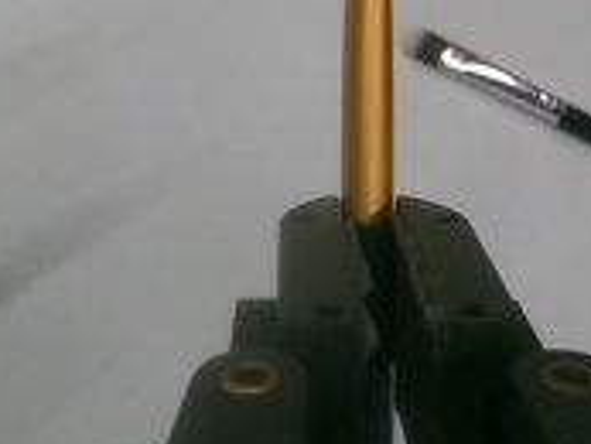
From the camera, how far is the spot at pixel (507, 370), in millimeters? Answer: 75 mm
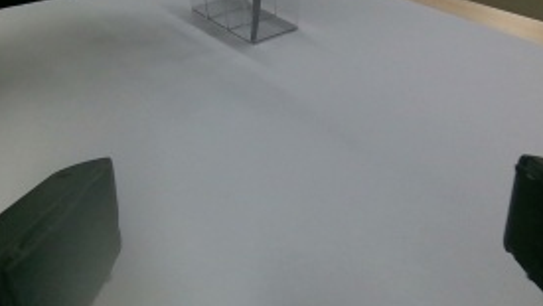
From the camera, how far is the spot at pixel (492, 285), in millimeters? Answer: 187 mm
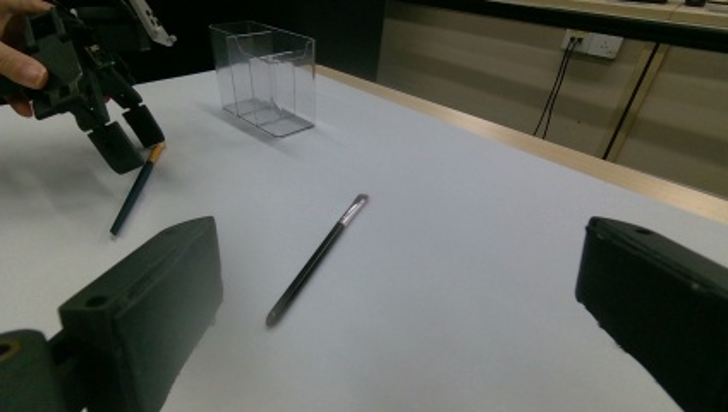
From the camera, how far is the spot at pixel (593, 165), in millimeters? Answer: 448 mm
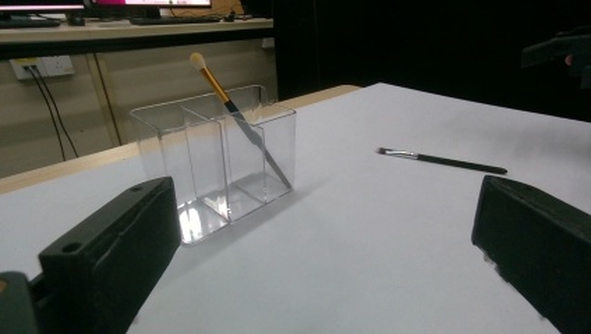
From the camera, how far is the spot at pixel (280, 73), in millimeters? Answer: 1511 mm
